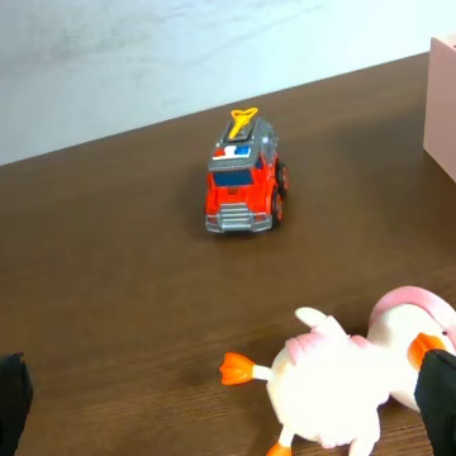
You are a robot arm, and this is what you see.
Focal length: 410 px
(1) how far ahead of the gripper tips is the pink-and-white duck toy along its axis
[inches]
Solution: about 2.8 inches
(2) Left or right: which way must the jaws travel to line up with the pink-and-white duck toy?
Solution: right
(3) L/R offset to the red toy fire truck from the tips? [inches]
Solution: 0.7 inches right
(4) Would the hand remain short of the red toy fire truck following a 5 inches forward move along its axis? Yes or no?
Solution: yes
